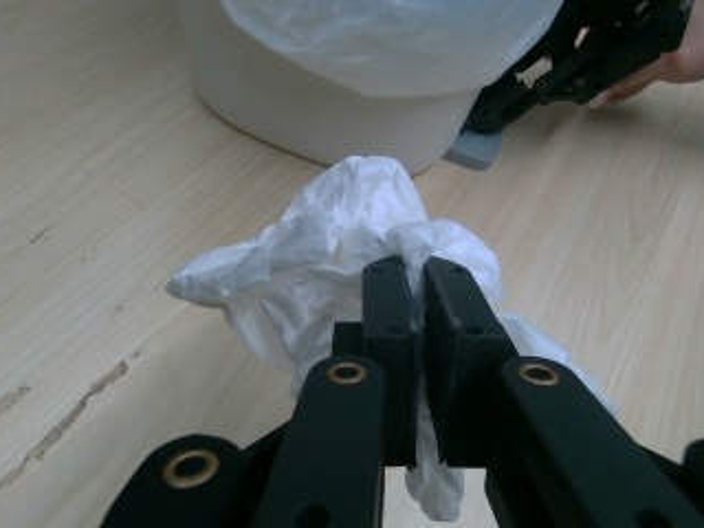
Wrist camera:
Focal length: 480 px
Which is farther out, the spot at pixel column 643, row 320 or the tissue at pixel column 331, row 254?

The spot at pixel column 643, row 320

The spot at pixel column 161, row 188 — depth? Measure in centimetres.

26.9 centimetres

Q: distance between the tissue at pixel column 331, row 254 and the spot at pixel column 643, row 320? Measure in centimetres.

23.8 centimetres

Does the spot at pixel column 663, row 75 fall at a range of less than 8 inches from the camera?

No

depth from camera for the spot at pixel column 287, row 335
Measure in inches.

5.2 inches

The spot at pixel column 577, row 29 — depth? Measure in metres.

0.293 metres

